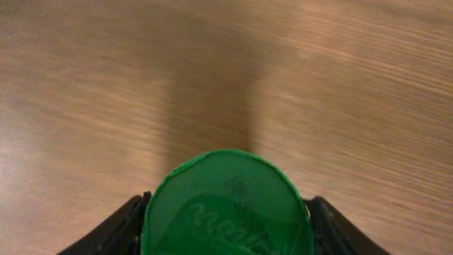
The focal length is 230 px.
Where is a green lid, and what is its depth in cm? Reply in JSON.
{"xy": [227, 210], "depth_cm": 7.9}
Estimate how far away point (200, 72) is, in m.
0.166
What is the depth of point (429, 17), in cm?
16.3
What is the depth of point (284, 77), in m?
0.166
